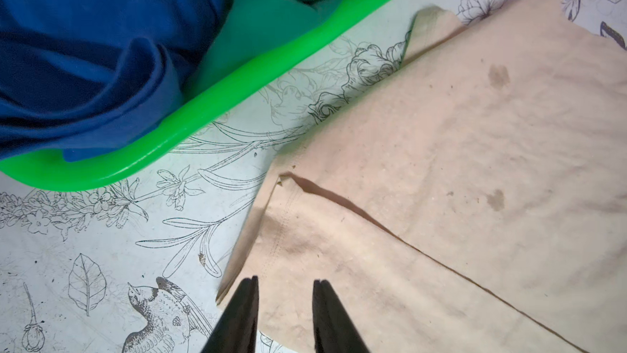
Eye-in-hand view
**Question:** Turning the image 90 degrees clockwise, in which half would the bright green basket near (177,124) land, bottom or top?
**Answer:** top

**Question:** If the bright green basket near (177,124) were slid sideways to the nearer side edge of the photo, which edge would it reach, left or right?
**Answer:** left

